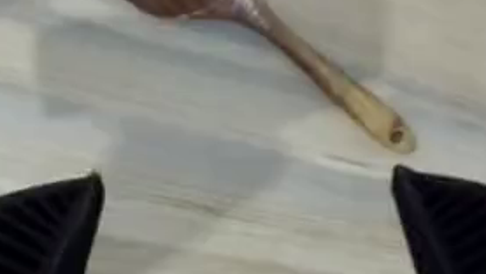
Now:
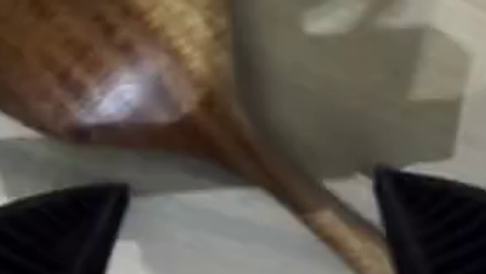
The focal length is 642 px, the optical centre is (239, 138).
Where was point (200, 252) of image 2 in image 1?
[237, 96]
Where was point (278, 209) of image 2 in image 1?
[279, 60]
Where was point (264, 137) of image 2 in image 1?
[266, 11]
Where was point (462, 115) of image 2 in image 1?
out of view
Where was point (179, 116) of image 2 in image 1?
out of view
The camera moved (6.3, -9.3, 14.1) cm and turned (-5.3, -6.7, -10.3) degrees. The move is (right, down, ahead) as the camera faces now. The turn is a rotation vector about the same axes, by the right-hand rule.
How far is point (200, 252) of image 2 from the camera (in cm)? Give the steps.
Same point in image 1: (237, 96)
Lens distortion: small
Without the rotation = (237, 96) rotated by (5.3, 6.7, 10.3) degrees = (326, 43)
Parallax in y = 43 - 252 = -209 px
Pixels from centre = 43 - 138 = -95 px
Depth = (focal length * move down - pixels from centre * move ahead) / parallax = (642 * (-9.3) - (-95) * 14.1) / (-209) = (-5970.6 - (-1339.5)) / (-209) = -4631.1 / (-209) = 22.2 cm
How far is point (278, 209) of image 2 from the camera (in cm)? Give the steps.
Same point in image 1: (279, 60)
Lens distortion: small
Without the rotation = (279, 60) rotated by (5.3, 6.7, 10.3) degrees = (375, 13)
Parallax in y = 13 - 209 = -196 px
Pixels from centre = 13 - 138 = -125 px
Depth = (focal length * move down - pixels from centre * move ahead) / parallax = (642 * (-9.3) - (-125) * 14.1) / (-196) = (-5970.6 - (-1762.5)) / (-196) = -4208.1 / (-196) = 21.5 cm
